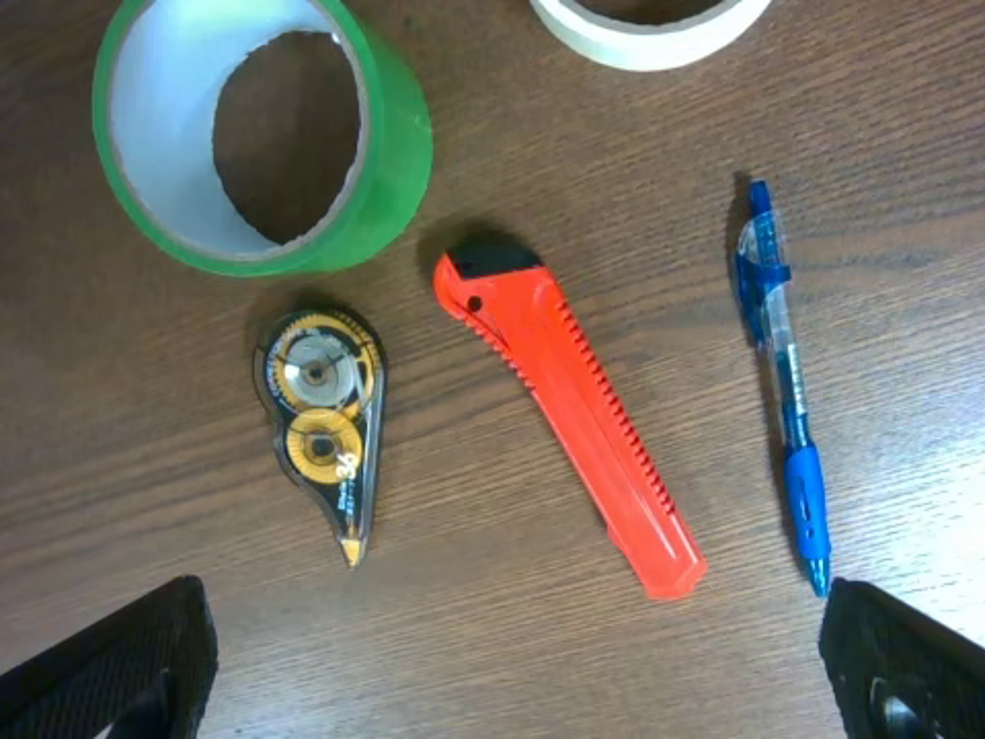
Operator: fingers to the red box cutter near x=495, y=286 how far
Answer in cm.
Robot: 14.1 cm
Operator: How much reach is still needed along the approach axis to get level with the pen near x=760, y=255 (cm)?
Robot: 13.9 cm
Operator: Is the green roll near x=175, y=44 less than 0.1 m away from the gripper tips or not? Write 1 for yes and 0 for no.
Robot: 0
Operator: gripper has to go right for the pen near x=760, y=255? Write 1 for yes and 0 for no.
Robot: 1
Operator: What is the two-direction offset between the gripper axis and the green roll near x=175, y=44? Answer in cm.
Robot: Left 10.8 cm, up 7.7 cm
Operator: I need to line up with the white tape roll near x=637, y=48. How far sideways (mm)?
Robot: Right 33 mm
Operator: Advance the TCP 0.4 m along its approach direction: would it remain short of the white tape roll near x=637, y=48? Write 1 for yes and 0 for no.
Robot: 0
